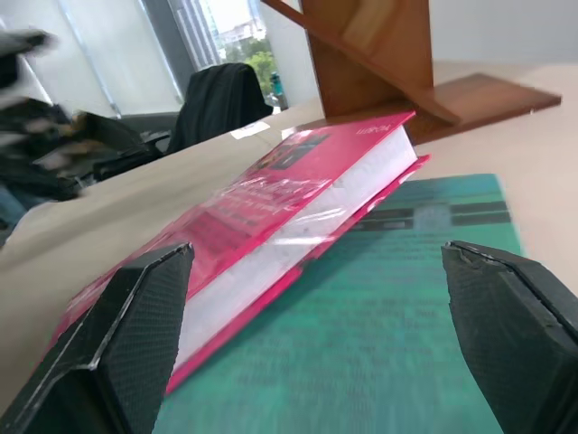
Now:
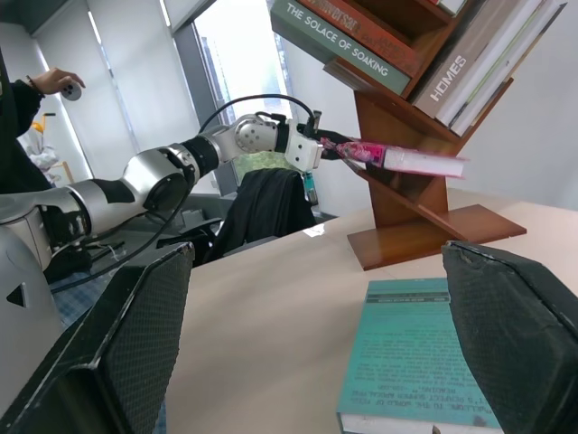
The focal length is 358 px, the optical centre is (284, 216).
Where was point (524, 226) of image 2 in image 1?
[556, 93]
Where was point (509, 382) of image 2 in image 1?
on the gripper
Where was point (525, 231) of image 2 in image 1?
[558, 101]
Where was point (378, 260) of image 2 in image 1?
hidden
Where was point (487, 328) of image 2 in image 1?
on the gripper
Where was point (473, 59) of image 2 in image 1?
out of view
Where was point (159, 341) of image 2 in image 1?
on the gripper
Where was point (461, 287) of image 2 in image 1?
on the gripper
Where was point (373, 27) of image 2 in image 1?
out of view
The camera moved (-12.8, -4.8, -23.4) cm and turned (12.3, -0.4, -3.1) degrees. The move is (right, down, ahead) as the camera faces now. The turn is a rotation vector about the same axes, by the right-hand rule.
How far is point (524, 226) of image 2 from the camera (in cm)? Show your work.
In image 1: (556, 93)
Lens distortion: small
Corrected for the turn = (556, 93) rotated by (-12.3, 0.4, 3.1) degrees = (552, 188)
Shift in y = 188 − 226 = -38 px
Pixels from centre = 188 − 216 = -28 px
Depth = (focal length × move down − pixels from centre × move ahead) / shift = (358 × (-4.8) − (-28) × (-23.4)) / (-38) = (-1718.4 − 655.2) / (-38) = -2373.6 / (-38) = 62.5 cm
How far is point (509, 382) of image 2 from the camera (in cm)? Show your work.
In image 1: it moves with the camera, so can't triangulate
Depth ≈ 7.0 cm
